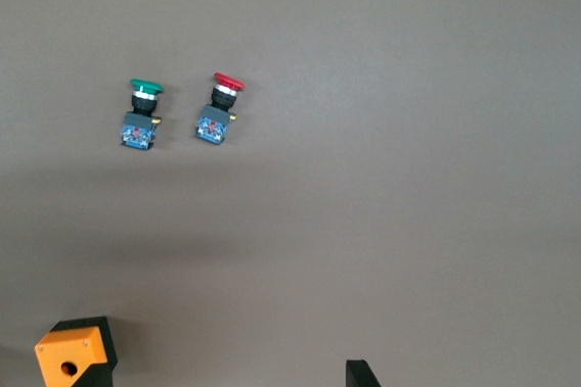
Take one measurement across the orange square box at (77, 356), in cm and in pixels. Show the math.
Actual size ≈ 8.0 cm
Edges: (41, 368), (103, 349)
Size in the image = √((103 - 41)² + (368 - 349)²) = 65 px
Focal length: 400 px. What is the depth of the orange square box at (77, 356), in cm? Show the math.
Depth = focal length × actual size / size in the image = 400 × 8.0 / 65 = 49.2 cm
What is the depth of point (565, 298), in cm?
56.0
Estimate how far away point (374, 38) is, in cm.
47.2
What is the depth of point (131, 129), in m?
0.470
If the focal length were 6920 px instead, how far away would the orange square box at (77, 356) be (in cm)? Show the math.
Depth = focal length × actual size / size in the image = 6920 × 8.0 / 65 = 851.7 cm
